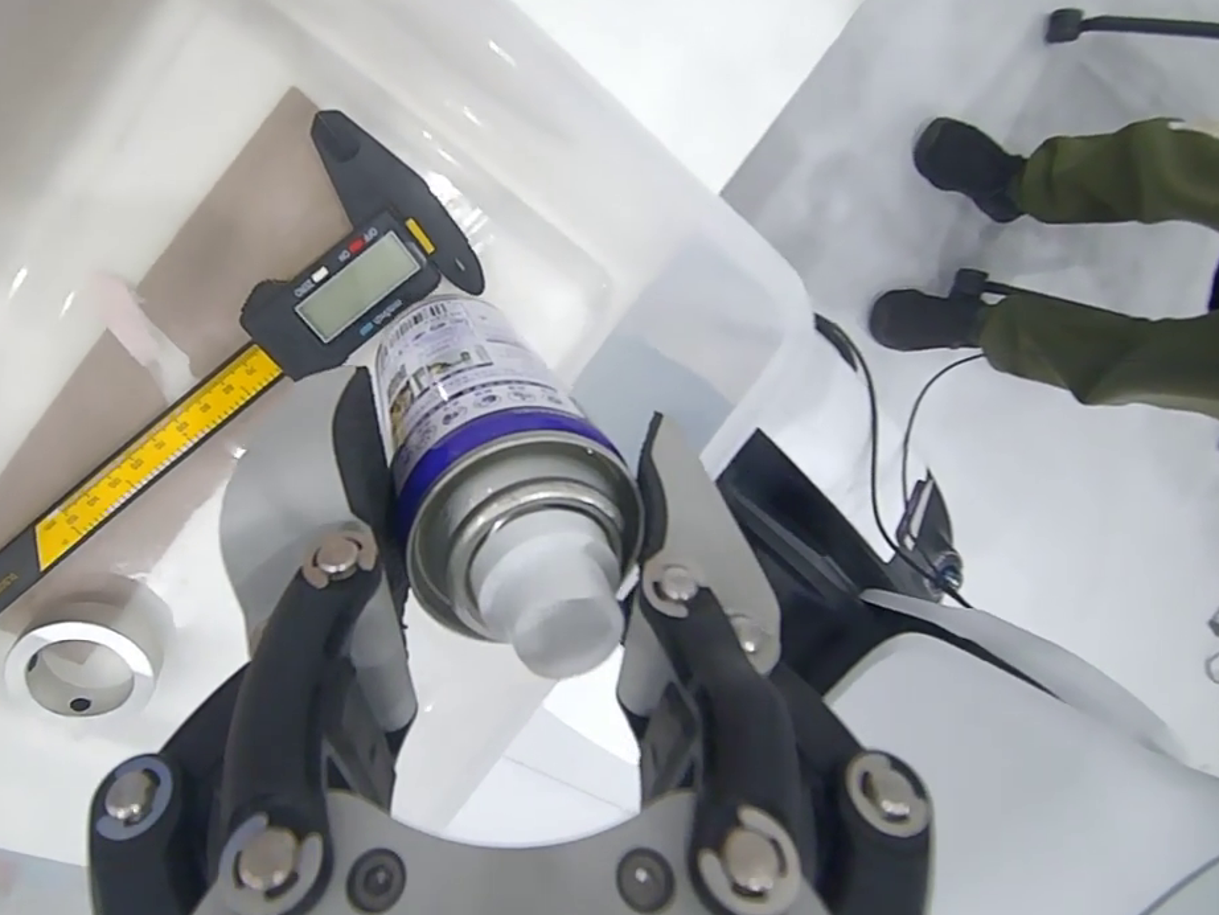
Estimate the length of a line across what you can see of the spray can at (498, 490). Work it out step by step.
True span ~ 4.2 cm
Opposite edges: (408, 567), (587, 415)
Span in the image = sqrt((587 - 408)**2 + (567 - 415)**2) = 235 px
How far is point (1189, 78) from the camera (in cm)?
117.1
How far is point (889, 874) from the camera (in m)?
0.066
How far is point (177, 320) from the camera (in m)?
0.206
